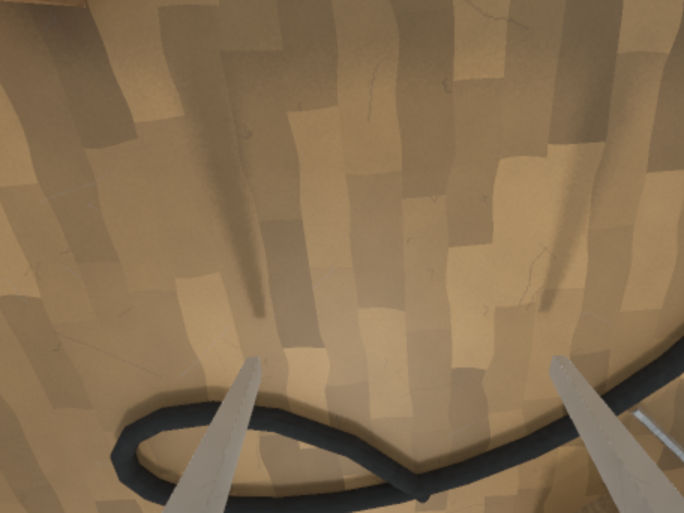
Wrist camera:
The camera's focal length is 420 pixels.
Which is further off, pixel column 239, row 87 or pixel column 443, row 318?
Answer:
pixel column 443, row 318
What's the as-the-crow-flies distance from pixel column 77, row 200 to pixel column 239, row 87 (cm)?
Answer:
4.6
Tell me the distance from the viewpoint to pixel column 537, row 248. Give it in cm.
Answer:
10.0
Tell me if pixel column 393, row 197 is beyond 7 cm from the camera.
Answer:
Yes
Give the depth of pixel column 132, row 279 relative to the camera. Give it in cm.
Answer:
10.8
